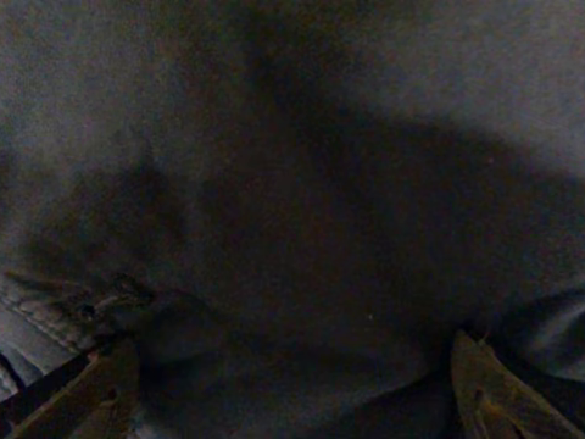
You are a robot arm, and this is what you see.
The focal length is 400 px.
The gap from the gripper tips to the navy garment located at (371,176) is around 48 millimetres.
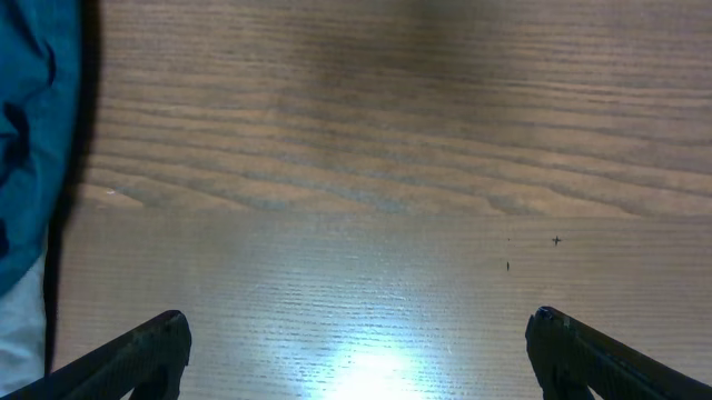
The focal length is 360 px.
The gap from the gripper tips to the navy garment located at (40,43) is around 268 millimetres.
